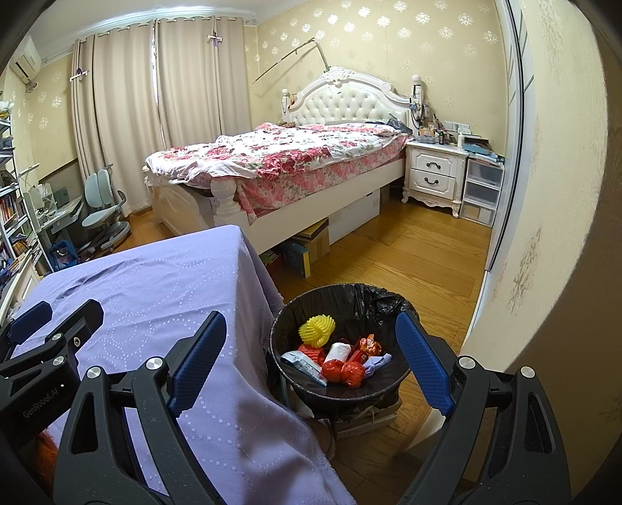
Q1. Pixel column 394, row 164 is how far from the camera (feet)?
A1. 5.7

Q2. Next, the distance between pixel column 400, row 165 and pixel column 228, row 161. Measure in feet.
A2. 5.0

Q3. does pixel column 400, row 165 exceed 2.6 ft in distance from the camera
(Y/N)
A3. Y.

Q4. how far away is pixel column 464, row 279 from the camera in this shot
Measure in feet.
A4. 3.6

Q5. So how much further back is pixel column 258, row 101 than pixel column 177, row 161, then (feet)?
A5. 6.1

